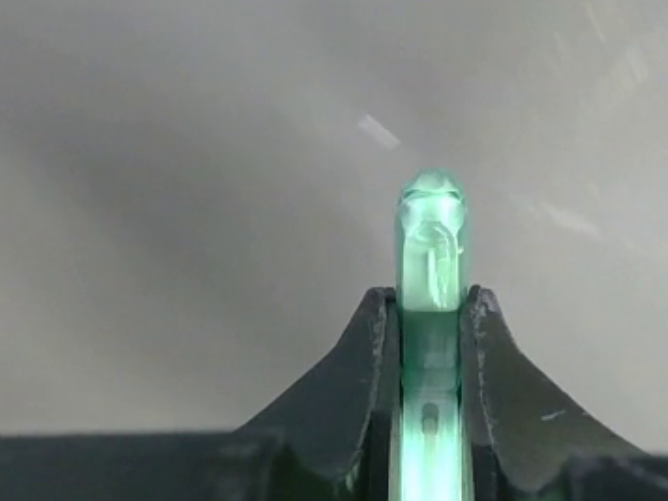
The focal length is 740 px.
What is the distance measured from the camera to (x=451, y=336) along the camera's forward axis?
4.99 inches

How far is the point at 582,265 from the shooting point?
203 mm

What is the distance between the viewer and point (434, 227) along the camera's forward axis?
0.122 metres

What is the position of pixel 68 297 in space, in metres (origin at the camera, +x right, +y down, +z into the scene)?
(-0.079, 0.014, 0.233)

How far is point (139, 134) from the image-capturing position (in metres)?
0.206

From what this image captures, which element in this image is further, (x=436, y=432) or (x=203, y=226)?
(x=203, y=226)

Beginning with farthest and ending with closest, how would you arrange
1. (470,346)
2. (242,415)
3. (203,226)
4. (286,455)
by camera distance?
(242,415)
(203,226)
(470,346)
(286,455)

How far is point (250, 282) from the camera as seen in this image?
22.2 cm

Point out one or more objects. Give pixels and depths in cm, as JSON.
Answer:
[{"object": "green highlighter", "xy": [432, 231], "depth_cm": 12.3}]

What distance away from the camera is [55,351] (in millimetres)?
243

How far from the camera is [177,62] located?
0.196m

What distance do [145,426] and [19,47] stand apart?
0.124 m

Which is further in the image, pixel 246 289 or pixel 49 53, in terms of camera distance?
pixel 246 289

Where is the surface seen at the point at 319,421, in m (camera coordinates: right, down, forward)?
(-0.001, 0.019, 0.085)

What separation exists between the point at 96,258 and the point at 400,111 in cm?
10.1

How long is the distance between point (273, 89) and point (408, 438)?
4.10 inches

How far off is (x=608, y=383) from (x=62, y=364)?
0.561ft

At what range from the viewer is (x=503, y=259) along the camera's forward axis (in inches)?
8.10
